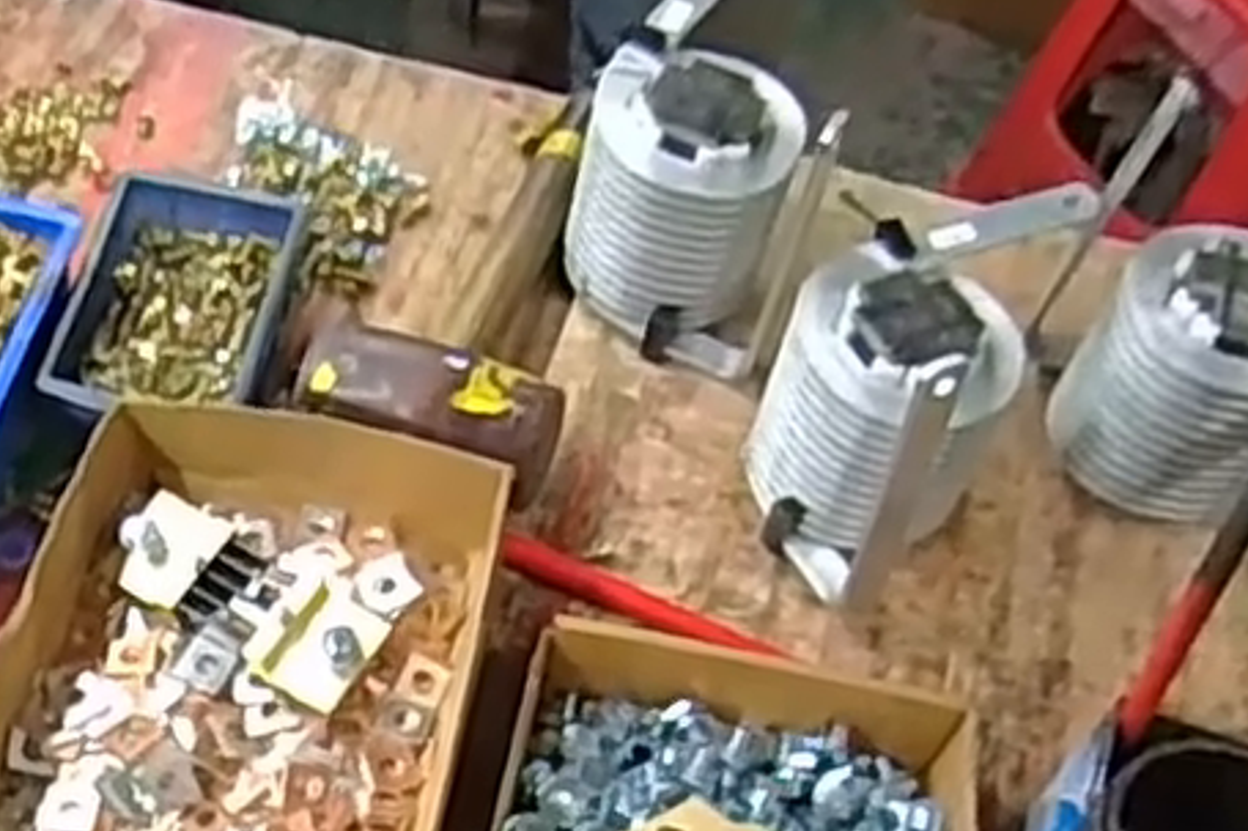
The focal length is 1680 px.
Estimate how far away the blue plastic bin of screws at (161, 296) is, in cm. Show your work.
Edges: (167, 177), (92, 417)
Actual size ≈ 12.0 cm
Apparent size = √((167 - 92)² + (417 - 177)²) = 251 px
Distance = focal length · actual size / apparent size = 1680 · 12.0 / 251 = 80.3 cm
